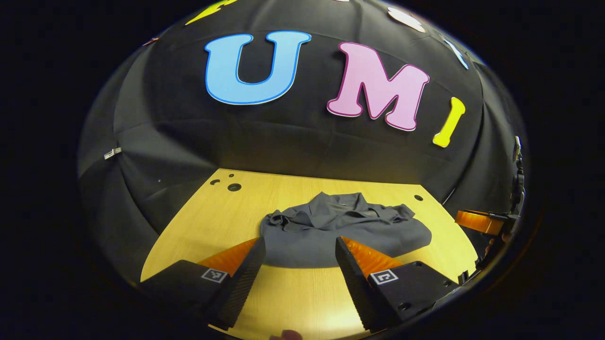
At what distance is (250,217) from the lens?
41.3 centimetres

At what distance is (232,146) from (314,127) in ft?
0.99

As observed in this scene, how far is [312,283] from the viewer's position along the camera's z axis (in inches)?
9.70

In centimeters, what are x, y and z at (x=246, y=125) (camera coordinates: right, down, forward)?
(-17.7, -17.7, 44.2)

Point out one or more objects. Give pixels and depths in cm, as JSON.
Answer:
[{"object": "dark grey garment", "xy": [340, 228], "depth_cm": 41.1}, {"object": "wooden table", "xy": [203, 222], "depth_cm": 36.8}]

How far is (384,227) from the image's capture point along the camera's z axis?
39.2 cm

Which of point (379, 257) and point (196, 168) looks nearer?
point (379, 257)

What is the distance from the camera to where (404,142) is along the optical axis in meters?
0.47

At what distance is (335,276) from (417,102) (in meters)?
0.65

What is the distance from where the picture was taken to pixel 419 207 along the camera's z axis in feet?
1.70

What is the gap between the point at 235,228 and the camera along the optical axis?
1.202ft

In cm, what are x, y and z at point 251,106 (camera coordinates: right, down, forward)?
(-14.9, -23.2, 39.4)

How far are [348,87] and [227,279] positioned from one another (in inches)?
19.19

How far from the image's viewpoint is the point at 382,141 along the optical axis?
478 millimetres

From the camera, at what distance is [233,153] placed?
20.89 inches

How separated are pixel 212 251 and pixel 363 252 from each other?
1.162 ft

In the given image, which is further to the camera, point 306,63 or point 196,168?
point 196,168

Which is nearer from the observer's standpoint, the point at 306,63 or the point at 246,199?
the point at 306,63
